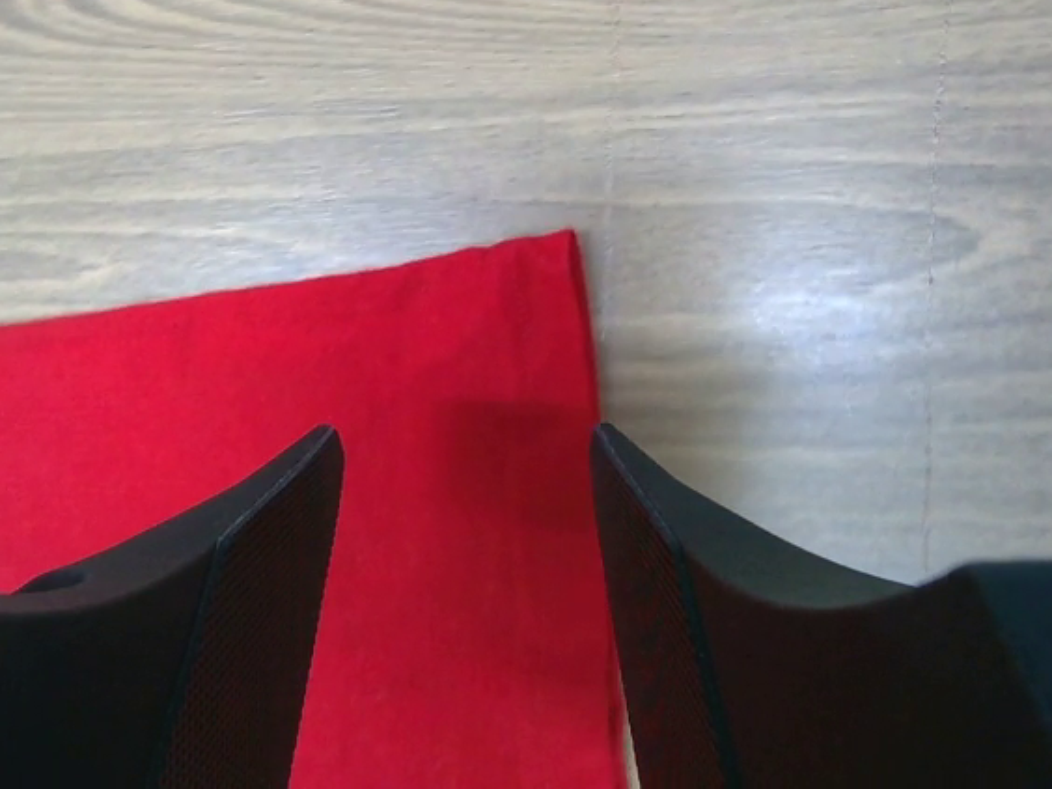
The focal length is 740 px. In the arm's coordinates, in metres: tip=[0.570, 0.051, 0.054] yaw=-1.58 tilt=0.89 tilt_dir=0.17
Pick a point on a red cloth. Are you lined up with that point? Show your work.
Red cloth: at (51, 439)
Where the gripper would land, going straight down: (494, 426)
Error right in the image ≈ -0.129 m
Error up in the image ≈ -0.006 m
Image right, in the arm's axes = (cos(yaw), sin(yaw)) = (cos(-1.58), sin(-1.58)) = (-0.009, -1.000)
Image up, in the arm's axes = (-sin(yaw), cos(yaw)) = (1.000, -0.009)
Move = error right × image right + error up × image up = -0.129 × (-0.009, -1.000) + (-0.006) × (1.000, -0.009) = (-0.005, 0.129) m
Goal = tip + move = (0.570, 0.051) + (-0.005, 0.129) = (0.565, 0.180) m
Length of the move = √((-0.005)² + 0.129²) = 0.129 m
Lined up (within 0.02 m)? 0.129 ≥ 0.02, so no
